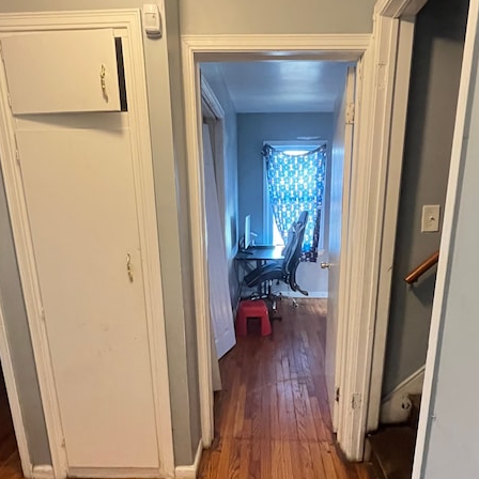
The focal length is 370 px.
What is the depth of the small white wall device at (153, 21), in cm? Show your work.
Opposite edges: (150, 3), (153, 39)
Real size: about 13.3 cm
Size in pixels = sqrt((153 - 150)^2 + (39 - 3)^2) = 36 px
Depth = focal length * real size / size in pixels = 370 * 13.3 / 36 = 136.7 cm
